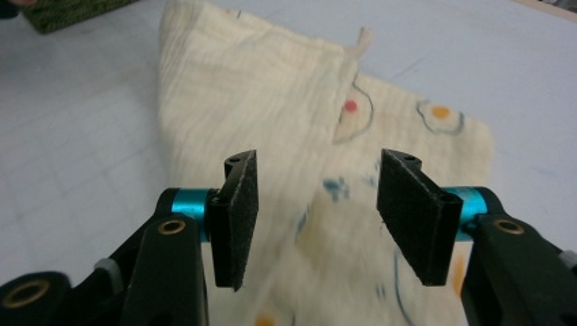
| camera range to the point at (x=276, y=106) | 21cm |
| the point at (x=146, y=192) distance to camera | 18cm |
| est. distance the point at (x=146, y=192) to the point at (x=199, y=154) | 4cm |
